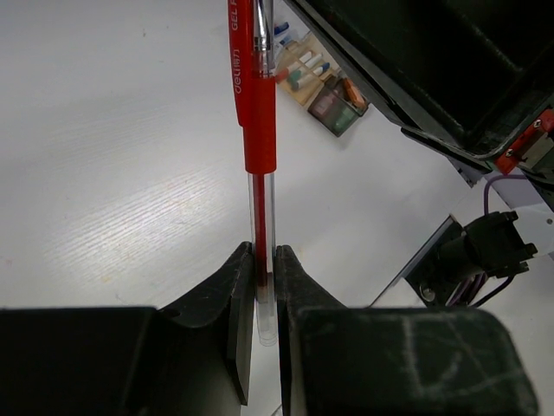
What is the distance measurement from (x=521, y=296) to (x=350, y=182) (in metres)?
0.403

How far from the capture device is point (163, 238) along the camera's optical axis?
37.7 cm

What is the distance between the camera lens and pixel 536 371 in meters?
0.560

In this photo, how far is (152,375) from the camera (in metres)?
0.043

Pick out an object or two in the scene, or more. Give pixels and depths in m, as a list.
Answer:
- red pen (257, 129): 0.103 m

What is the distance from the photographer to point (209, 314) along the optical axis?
0.073 m

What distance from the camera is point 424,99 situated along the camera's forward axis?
0.314ft

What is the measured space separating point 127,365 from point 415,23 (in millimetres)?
99

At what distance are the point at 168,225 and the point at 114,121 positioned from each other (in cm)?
14.8

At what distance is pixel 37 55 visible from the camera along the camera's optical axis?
15.82 inches

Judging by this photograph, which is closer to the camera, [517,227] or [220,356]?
[220,356]

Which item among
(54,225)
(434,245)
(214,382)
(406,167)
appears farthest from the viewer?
(406,167)

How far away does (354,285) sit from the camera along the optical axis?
47.1 centimetres

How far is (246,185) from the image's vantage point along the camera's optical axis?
46.0 cm

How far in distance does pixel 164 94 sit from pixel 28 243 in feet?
0.826

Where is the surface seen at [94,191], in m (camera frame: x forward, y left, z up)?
(0.365, 0.200, 0.023)

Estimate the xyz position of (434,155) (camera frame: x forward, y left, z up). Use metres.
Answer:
(0.704, -0.325, 0.120)

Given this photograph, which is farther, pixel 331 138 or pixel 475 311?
pixel 331 138
